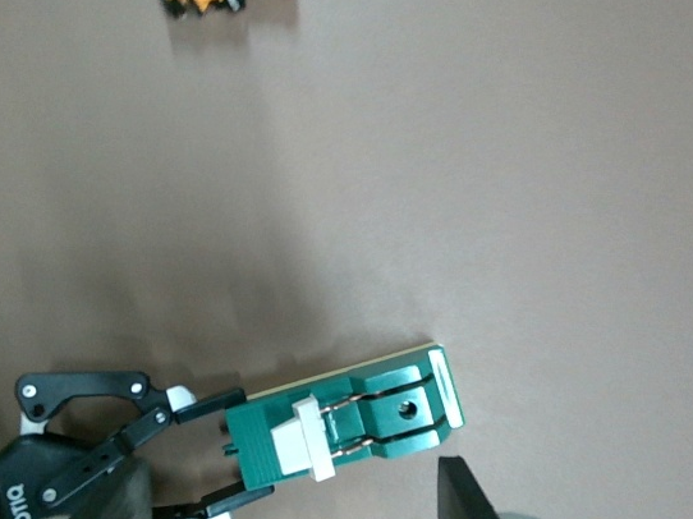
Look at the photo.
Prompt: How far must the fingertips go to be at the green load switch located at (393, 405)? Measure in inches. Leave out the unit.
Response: 3

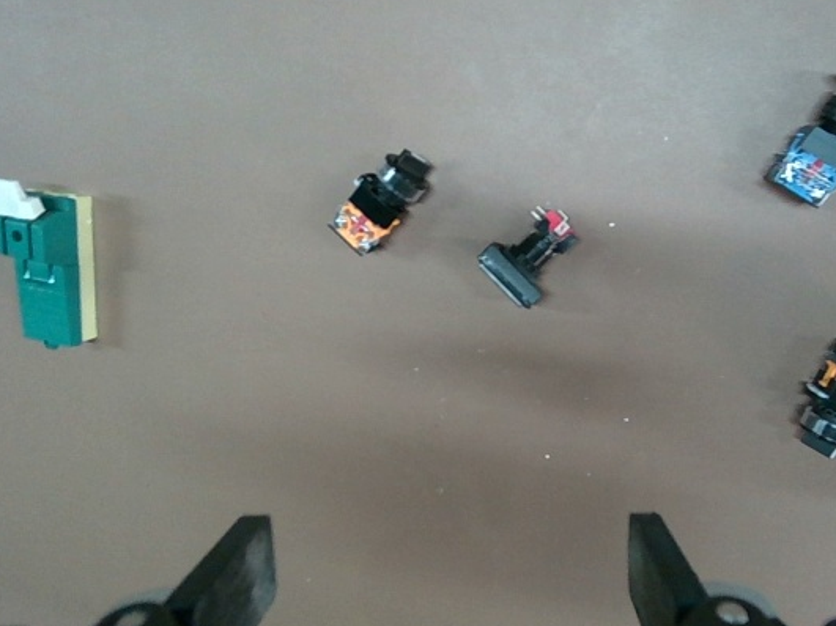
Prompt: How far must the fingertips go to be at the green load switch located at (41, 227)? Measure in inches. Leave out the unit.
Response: 17

